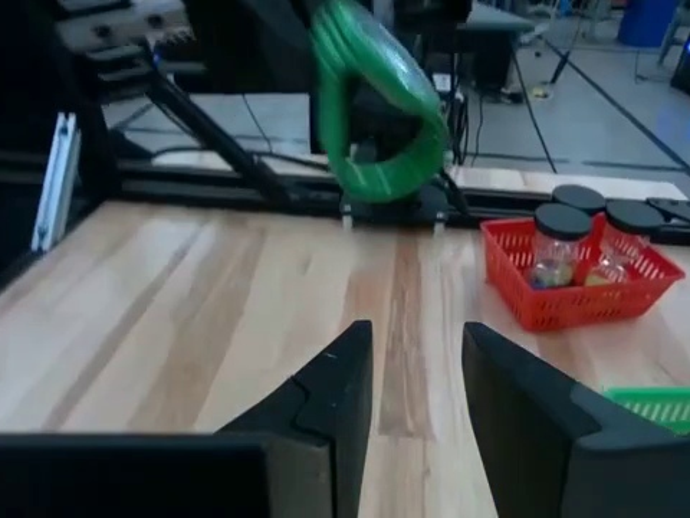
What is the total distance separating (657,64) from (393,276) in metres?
5.758

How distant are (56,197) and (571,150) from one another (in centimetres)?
313.2

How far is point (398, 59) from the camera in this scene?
0.475 ft

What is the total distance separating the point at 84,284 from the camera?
46.7 centimetres

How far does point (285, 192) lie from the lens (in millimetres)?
569

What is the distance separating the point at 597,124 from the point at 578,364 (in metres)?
3.658

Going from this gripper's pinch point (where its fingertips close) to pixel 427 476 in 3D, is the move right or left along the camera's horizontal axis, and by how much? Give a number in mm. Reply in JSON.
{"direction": "right", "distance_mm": 37}

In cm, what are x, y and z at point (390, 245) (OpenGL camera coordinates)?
(5.2, 1.5, -52.7)

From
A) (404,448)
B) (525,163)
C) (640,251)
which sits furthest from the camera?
(525,163)

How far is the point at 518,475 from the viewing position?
72mm

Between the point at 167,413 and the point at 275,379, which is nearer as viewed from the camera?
the point at 167,413

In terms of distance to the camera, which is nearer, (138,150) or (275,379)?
(275,379)

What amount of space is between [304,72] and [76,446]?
0.457 ft

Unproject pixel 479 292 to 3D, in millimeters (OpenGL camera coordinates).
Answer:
(134, -34, -458)

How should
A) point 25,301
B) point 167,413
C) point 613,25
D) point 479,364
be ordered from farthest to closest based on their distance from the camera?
point 613,25, point 25,301, point 167,413, point 479,364

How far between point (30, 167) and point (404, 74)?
66.5 centimetres

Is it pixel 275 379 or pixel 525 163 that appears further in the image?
pixel 525 163

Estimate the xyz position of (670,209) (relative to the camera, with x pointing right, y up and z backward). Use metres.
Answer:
(0.405, 0.062, -0.552)

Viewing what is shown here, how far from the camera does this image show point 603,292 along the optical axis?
388 mm

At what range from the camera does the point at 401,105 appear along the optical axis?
142 mm

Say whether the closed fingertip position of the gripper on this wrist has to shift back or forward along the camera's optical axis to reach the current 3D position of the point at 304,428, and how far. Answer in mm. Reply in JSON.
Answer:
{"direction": "back", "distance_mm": 48}

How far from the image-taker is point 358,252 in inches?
20.31

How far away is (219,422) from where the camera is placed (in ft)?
1.116

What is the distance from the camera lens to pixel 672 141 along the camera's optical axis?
315.3 cm

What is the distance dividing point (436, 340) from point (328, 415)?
356mm

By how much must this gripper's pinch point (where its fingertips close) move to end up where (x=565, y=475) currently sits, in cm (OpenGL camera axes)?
(1.0, -0.9, 5.1)

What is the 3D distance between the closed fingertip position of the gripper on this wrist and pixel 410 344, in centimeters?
30.1
